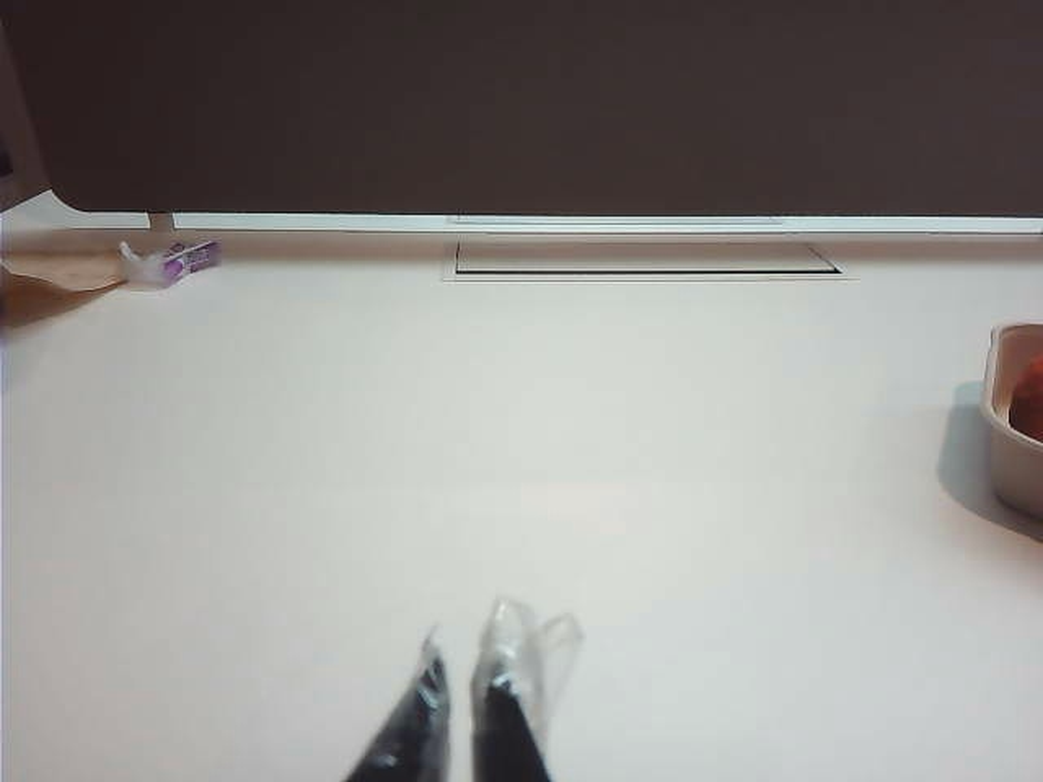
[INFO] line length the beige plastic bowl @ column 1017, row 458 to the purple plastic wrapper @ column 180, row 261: 0.653 meters
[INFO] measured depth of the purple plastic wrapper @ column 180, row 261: 0.671 meters
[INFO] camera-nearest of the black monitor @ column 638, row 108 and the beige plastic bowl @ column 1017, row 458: the beige plastic bowl
